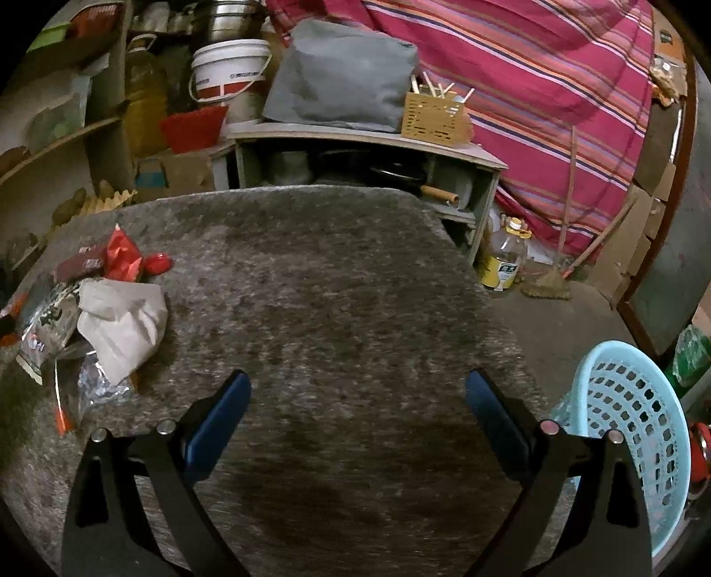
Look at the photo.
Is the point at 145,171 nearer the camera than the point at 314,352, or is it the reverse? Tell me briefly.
The point at 314,352 sits closer.
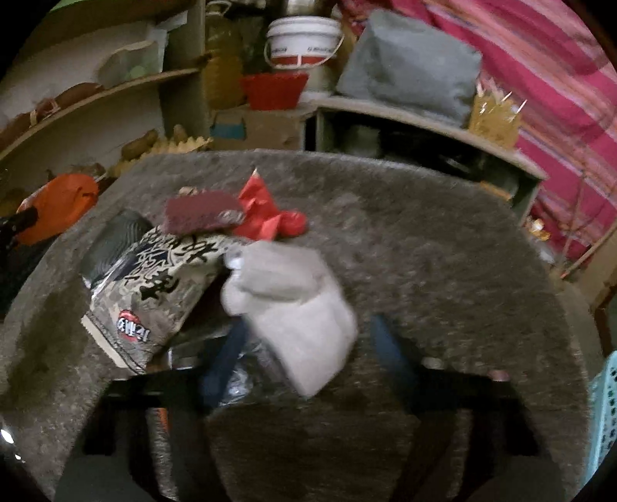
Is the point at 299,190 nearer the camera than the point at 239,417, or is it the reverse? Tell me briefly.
The point at 239,417 sits closer.
